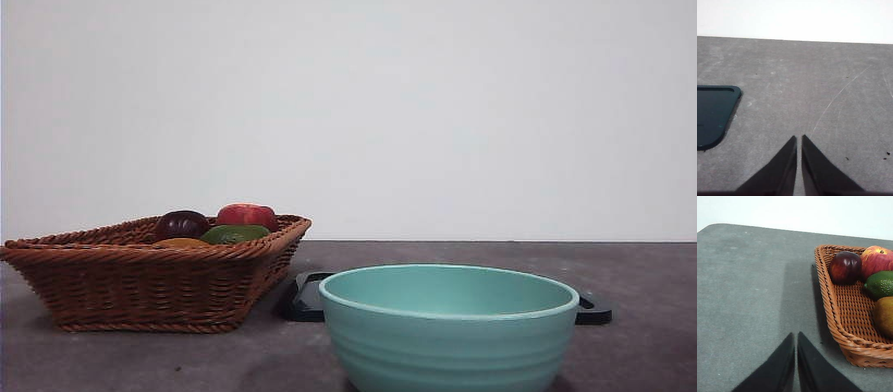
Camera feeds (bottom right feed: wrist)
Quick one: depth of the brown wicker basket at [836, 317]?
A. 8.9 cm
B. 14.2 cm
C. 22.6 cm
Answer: C
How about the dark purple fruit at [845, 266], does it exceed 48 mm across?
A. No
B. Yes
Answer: B
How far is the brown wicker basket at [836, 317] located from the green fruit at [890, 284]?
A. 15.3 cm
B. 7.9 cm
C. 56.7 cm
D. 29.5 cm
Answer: A
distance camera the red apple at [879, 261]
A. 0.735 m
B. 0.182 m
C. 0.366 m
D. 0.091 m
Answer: C
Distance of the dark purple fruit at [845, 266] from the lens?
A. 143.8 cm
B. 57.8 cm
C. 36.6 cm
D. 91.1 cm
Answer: C
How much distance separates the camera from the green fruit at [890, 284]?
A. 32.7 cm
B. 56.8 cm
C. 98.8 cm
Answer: A
